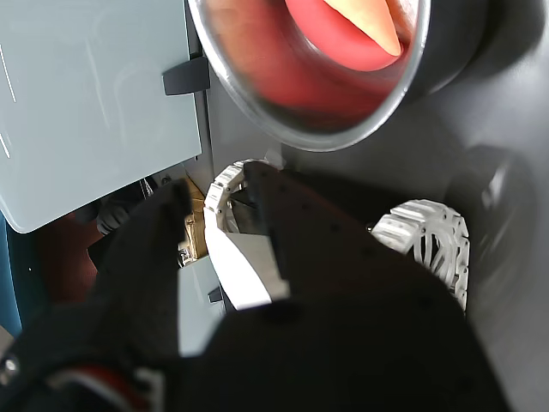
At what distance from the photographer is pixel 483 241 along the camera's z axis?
0.24 meters

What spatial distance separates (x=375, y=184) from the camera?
324 mm

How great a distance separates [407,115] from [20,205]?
1.700 ft

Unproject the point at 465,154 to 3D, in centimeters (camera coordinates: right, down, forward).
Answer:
(14.0, -3.8, 22.6)

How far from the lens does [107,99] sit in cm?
45.8

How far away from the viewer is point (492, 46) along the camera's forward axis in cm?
16.7

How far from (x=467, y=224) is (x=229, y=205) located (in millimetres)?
246

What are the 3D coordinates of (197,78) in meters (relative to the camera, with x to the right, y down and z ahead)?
(-0.098, -0.187, 0.502)

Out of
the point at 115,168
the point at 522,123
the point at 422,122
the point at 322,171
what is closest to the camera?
the point at 522,123

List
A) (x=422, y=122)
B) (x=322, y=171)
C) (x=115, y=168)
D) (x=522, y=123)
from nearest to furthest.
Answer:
(x=522, y=123) < (x=422, y=122) < (x=322, y=171) < (x=115, y=168)

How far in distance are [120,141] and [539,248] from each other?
1.716 feet

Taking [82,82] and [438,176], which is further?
[82,82]

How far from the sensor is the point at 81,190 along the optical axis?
1.650 ft

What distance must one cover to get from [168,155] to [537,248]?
0.52 metres

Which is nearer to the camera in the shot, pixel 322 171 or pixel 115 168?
pixel 322 171

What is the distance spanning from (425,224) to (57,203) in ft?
1.64

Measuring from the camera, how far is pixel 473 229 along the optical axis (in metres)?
0.24

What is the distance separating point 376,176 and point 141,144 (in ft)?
1.17

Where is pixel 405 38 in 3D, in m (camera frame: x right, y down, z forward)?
(0.098, -0.119, 0.221)

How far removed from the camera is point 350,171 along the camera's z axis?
1.133 ft

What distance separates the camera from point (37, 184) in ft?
1.49

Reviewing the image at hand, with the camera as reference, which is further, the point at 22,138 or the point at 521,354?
the point at 22,138

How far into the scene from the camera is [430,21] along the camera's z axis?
110 mm
